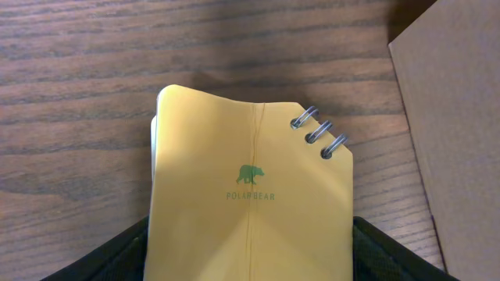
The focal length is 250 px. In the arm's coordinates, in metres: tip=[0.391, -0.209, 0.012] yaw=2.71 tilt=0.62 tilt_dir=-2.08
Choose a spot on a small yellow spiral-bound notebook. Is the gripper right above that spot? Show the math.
Small yellow spiral-bound notebook: at (251, 217)
Going straight down, the gripper lands at: (249, 230)
Error right in the picture ≈ -0.001 m
Error up in the picture ≈ 0.006 m
Picture right, in the arm's axes = (cos(yaw), sin(yaw)) = (cos(2.71), sin(2.71)) = (-0.908, 0.418)
Picture up, in the arm's axes = (-sin(yaw), cos(yaw)) = (-0.418, -0.908)
Move = error right * picture right + error up * picture up = -0.001 * (-0.908, 0.418) + 0.006 * (-0.418, -0.908) = (-0.002, -0.006) m
New position = tip + move = (0.391, -0.209) + (-0.002, -0.006) = (0.389, -0.215) m
Distance to move = sqrt((-0.002)^2 + (-0.006)^2) = 0.006 m
Lined up (within 0.02 m)? 0.006 < 0.02, so yes
